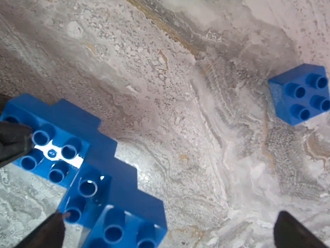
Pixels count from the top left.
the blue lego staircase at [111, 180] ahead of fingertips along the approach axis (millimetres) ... 18
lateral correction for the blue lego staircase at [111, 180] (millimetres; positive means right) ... -28
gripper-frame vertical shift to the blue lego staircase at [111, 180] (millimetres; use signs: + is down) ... -7
